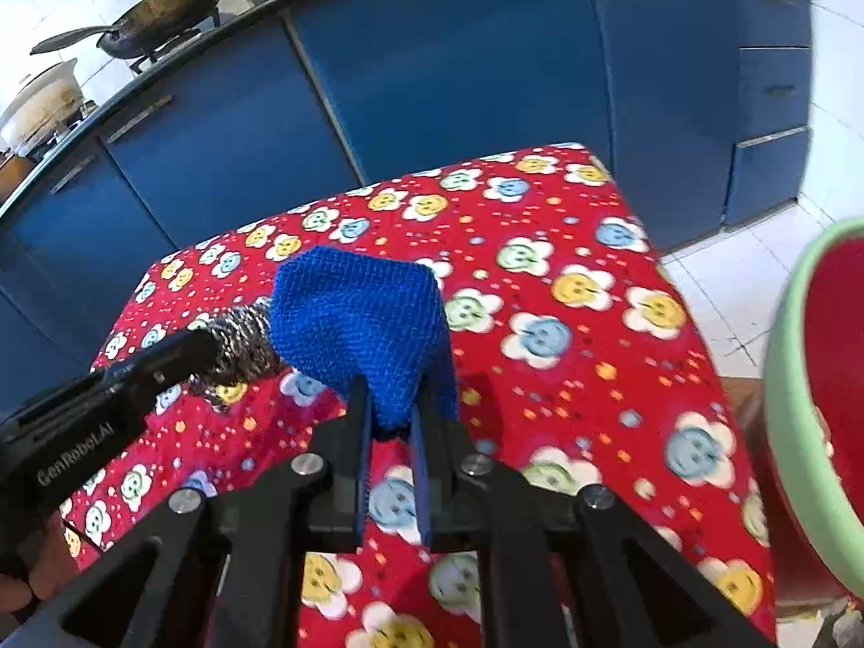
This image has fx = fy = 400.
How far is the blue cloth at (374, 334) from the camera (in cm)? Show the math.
True size: about 5.7 cm
Opposite edges: (276, 350), (446, 324)
Size in the image = sqrt((446 - 276)^2 + (350 - 324)^2) = 172 px
Depth = focal length * true size / size in the image = 400 * 5.7 / 172 = 13.3 cm
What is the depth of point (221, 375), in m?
0.184
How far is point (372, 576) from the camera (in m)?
0.154
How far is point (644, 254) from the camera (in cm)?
22.6
